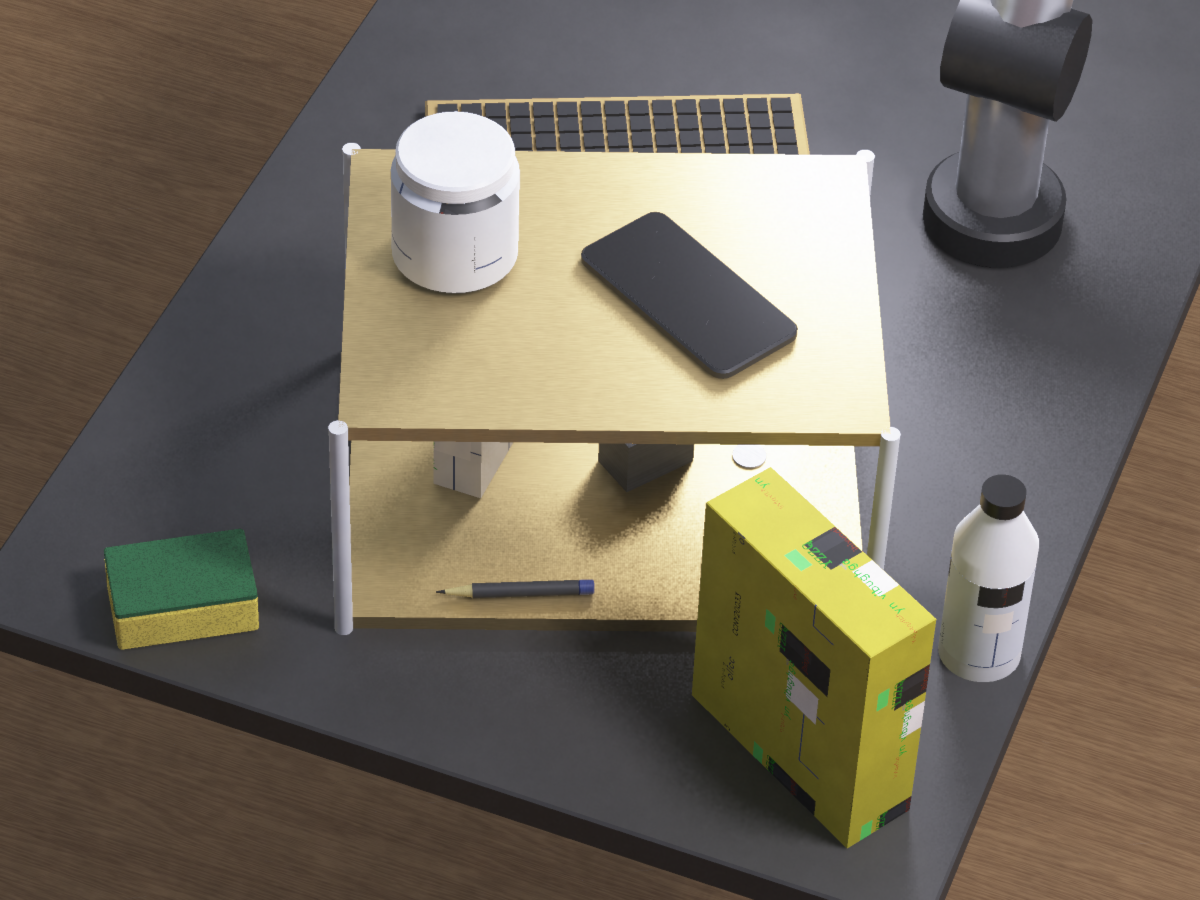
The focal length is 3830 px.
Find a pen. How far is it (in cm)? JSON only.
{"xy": [523, 589], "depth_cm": 268.2}
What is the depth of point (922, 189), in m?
3.015
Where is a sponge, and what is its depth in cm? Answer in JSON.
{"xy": [181, 588], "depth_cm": 265.0}
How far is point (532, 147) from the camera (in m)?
3.011
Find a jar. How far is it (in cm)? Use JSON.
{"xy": [454, 202], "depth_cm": 256.4}
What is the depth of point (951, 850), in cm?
256.1
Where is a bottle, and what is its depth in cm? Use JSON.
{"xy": [989, 584], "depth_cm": 259.2}
